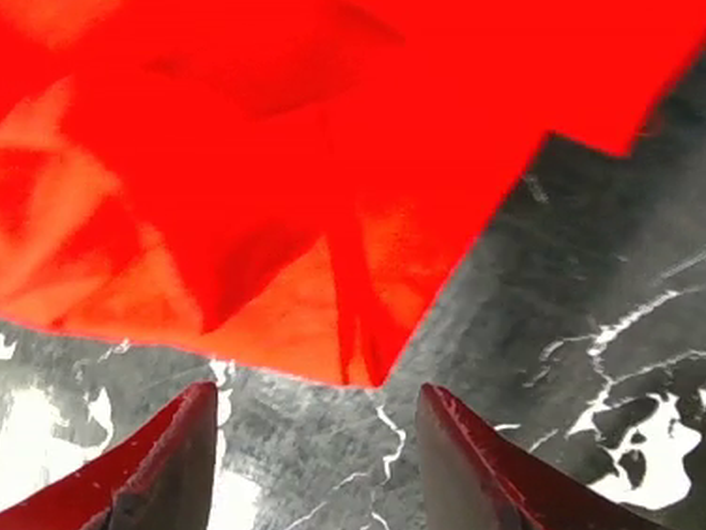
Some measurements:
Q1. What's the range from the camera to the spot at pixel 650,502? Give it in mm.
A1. 218

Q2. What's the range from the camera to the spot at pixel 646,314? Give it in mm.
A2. 195

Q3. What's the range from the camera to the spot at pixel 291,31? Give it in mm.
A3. 176

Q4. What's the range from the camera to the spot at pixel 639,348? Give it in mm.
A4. 199

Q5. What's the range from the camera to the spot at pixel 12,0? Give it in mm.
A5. 180

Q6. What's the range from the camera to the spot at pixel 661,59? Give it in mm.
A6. 168

